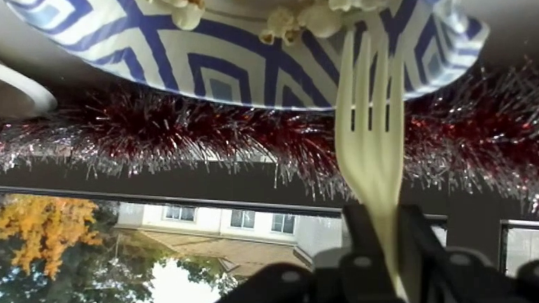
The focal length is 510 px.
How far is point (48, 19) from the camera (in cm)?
16.5
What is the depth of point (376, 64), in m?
0.181
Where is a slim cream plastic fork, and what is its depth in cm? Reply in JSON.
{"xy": [368, 140], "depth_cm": 16.9}
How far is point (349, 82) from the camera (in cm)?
18.0
